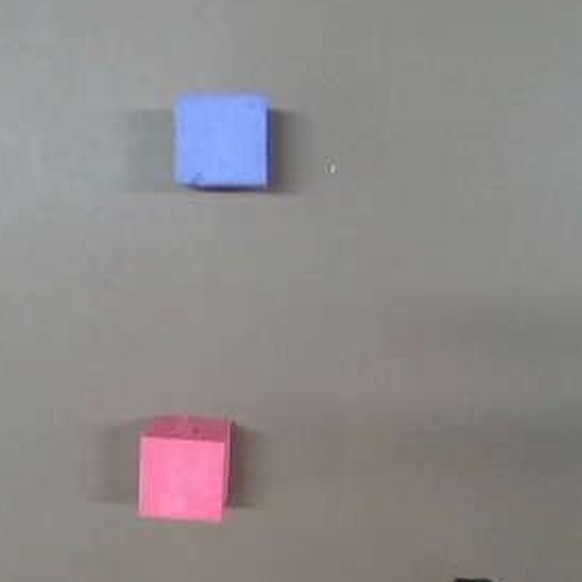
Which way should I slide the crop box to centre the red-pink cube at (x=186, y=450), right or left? left
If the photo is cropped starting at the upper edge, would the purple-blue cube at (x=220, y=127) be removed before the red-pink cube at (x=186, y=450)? yes
